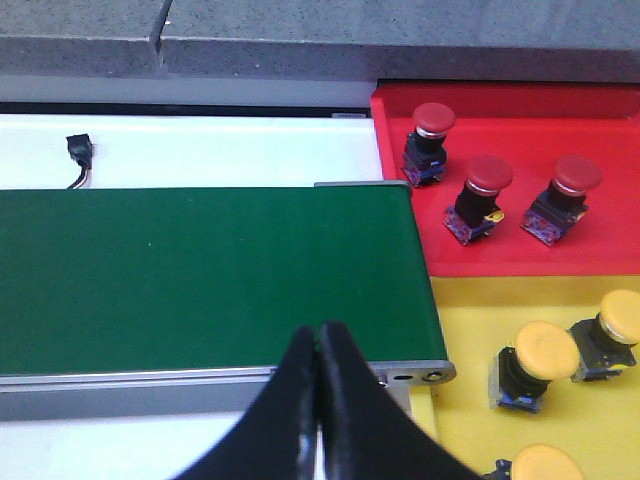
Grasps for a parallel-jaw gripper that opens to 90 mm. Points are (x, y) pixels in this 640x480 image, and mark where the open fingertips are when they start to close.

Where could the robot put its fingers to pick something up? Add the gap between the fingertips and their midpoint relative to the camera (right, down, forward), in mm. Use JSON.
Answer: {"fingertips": [[446, 184], [515, 208]], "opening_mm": 58, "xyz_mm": [137, -27, 416]}

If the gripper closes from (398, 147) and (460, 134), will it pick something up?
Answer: Yes

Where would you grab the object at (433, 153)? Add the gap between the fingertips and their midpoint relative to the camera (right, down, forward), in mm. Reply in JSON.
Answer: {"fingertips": [[397, 133], [459, 146]], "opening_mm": 58, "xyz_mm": [103, -82, 459]}

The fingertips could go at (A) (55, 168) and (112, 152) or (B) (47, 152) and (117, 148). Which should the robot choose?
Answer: B

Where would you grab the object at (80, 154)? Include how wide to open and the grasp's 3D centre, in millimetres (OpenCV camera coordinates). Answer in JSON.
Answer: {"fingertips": [[61, 158], [103, 149]], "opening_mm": 40, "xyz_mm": [-235, -75, 498]}

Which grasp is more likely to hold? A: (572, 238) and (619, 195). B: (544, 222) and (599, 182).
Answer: B

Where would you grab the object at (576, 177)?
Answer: [[521, 194], [609, 204]]

